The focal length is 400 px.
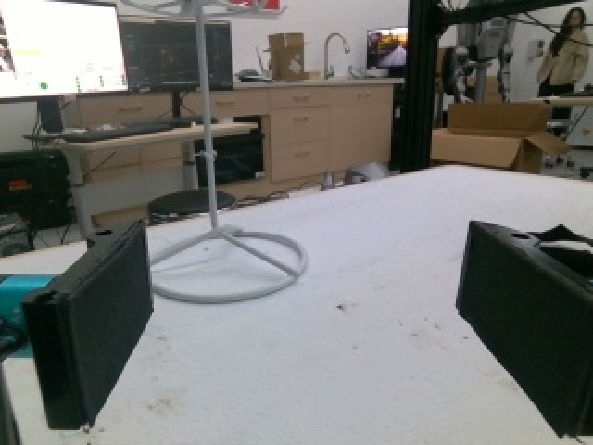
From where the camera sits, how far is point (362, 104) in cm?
277.8

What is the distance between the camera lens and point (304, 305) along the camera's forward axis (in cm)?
27.4

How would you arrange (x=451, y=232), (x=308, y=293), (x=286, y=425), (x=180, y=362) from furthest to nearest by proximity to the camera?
1. (x=451, y=232)
2. (x=308, y=293)
3. (x=180, y=362)
4. (x=286, y=425)

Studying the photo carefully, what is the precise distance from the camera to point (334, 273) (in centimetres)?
32.8

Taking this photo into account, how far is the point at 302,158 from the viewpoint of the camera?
2.583m

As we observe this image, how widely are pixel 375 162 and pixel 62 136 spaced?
6.972 ft

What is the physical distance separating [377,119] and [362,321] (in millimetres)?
2795

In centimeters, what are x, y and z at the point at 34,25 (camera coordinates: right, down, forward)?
(-75.1, -56.6, 107.9)

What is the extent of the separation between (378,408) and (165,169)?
198.9 cm

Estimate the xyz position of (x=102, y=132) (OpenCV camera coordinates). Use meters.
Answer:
(-0.715, -0.331, 1.419)

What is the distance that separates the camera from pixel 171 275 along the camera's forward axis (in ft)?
1.046

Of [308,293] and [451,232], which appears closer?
[308,293]

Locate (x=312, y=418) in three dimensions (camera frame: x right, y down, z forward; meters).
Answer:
(0.006, 0.086, 0.176)

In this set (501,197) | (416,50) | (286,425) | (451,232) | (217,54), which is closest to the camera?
(286,425)

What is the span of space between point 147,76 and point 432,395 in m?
2.053

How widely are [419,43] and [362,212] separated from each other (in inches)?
31.36

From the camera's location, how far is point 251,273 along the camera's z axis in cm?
32.5

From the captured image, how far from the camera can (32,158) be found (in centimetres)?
209.9

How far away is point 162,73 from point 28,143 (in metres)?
1.308

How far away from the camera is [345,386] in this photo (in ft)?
0.644

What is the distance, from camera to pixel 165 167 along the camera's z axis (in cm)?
201.7

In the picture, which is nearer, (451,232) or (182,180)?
(451,232)

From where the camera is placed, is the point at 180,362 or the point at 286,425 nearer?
the point at 286,425
